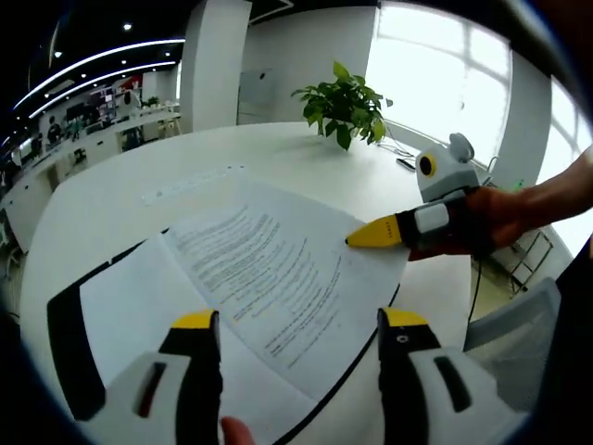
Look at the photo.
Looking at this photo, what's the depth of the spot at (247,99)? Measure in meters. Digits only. 2.84
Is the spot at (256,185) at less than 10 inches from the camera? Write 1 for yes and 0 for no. 0
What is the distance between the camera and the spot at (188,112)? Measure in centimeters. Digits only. 204
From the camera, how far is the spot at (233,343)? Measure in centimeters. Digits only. 15
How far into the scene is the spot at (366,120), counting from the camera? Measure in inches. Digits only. 24
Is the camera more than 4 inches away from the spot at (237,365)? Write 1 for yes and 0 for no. 1
